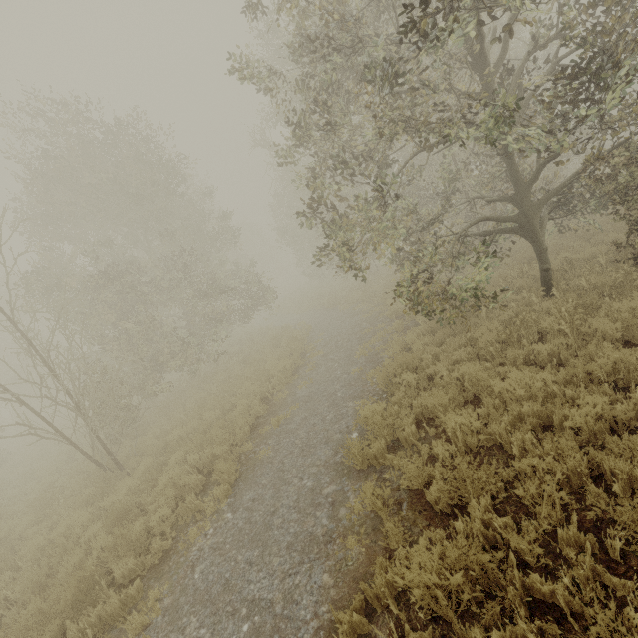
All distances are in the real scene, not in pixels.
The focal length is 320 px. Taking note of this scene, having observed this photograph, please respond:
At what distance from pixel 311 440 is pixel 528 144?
1055cm

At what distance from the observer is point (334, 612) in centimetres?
349

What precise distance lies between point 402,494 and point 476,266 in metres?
4.45

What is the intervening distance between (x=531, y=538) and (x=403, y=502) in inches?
69.2

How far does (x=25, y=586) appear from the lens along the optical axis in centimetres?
599

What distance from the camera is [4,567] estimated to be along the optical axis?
7.18 m

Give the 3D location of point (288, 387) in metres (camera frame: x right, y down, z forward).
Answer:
(-1.06, 2.39, 11.16)

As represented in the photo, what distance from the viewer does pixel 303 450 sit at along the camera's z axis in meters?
7.17

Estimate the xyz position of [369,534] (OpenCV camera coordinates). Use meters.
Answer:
(0.71, 3.05, 4.50)

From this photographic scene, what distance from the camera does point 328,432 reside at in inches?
292

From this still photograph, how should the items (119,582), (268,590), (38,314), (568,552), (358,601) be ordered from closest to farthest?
(568,552) → (358,601) → (268,590) → (119,582) → (38,314)

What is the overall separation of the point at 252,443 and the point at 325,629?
5219mm

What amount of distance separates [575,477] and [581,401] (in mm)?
1346

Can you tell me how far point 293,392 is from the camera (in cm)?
1055

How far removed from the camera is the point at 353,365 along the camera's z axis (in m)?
10.5

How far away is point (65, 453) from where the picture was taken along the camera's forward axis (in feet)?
44.9

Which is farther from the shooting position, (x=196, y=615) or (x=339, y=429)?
(x=339, y=429)

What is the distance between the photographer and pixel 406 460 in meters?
5.23

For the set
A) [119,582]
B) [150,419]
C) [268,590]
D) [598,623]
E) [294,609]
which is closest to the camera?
[598,623]

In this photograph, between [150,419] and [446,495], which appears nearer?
[446,495]

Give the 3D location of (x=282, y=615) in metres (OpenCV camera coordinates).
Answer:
(-0.46, 3.71, 3.99)

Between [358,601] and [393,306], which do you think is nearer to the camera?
[358,601]
